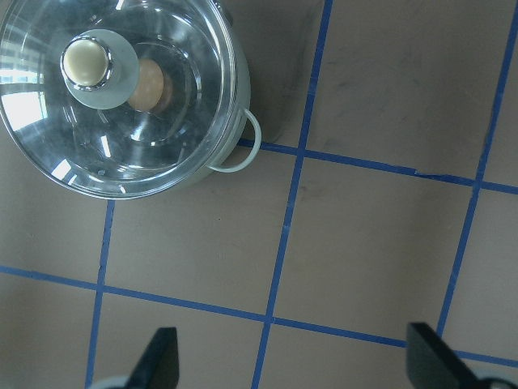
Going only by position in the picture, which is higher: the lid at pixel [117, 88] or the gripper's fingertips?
The lid at pixel [117, 88]
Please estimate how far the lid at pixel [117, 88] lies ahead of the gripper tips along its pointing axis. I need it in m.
0.177m
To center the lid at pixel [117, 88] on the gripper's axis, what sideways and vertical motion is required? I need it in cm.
Left by 13.7cm; up by 13.4cm
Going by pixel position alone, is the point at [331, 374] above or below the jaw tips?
Below
